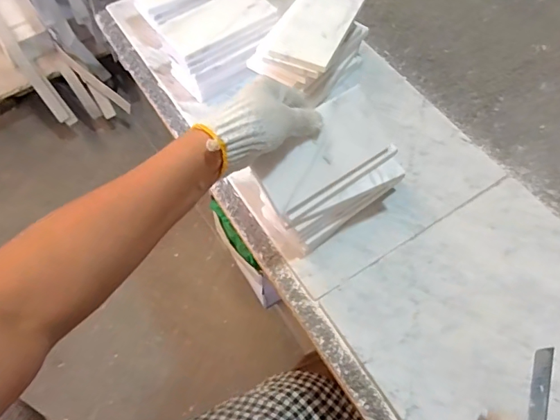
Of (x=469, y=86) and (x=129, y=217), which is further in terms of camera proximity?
(x=469, y=86)

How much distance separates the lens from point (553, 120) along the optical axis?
633mm

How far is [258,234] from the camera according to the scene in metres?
0.56

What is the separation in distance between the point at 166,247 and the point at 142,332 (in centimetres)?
27.5

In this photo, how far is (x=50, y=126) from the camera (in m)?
1.68

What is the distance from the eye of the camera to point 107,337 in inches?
53.19

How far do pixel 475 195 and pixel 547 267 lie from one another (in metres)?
0.12

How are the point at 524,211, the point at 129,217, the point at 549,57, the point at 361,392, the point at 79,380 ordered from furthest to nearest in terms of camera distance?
the point at 79,380, the point at 549,57, the point at 524,211, the point at 361,392, the point at 129,217

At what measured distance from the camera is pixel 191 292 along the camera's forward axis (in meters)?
1.40

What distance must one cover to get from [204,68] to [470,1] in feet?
1.62

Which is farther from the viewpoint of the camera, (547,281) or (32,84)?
(32,84)

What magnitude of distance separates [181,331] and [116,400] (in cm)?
24.3

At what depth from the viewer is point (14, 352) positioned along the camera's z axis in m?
0.31

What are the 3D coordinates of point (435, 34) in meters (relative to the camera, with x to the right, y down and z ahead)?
(0.256, -0.287, 0.735)

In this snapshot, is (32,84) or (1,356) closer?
(1,356)

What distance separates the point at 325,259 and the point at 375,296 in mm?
72

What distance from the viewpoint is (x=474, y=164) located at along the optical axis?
0.59m

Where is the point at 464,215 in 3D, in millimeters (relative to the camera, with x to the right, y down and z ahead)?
(228, 7, 548)

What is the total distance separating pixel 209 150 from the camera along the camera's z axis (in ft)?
1.21

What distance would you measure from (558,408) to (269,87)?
0.42 meters

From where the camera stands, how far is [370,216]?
55.2 centimetres

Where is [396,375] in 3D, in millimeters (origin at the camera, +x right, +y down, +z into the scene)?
(121, 172, 457)

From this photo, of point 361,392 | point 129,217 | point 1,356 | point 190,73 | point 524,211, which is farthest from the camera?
point 190,73
